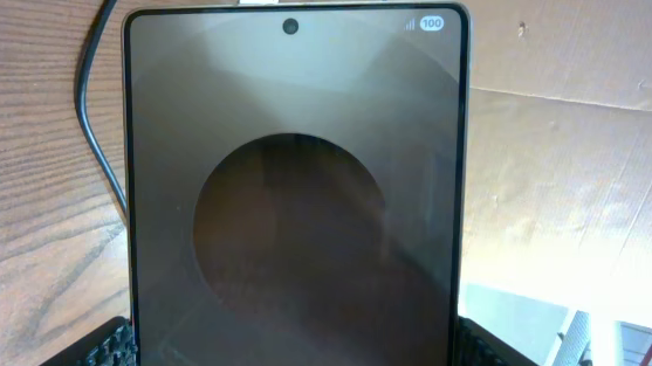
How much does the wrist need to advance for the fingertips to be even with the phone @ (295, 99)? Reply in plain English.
The fingertips would draw even with the phone @ (295, 99) after a forward move of 1.4 cm.
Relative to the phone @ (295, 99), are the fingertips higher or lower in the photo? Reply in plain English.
The fingertips are lower in the photo.
